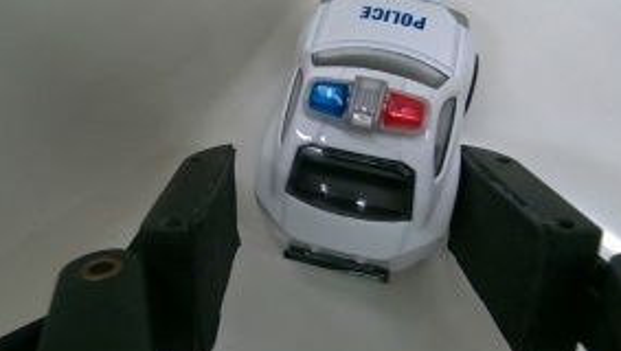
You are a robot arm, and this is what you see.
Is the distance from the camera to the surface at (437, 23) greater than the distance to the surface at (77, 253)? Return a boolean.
false
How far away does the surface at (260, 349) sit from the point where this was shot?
From the lens, the surface at (260, 349) is about 4.7 inches away.
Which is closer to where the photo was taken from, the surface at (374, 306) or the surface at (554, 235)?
Checking the surface at (374, 306) against the surface at (554, 235), the one with less depth is the surface at (554, 235).
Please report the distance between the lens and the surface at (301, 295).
The surface at (301, 295) appears at a camera distance of 4.7 inches.
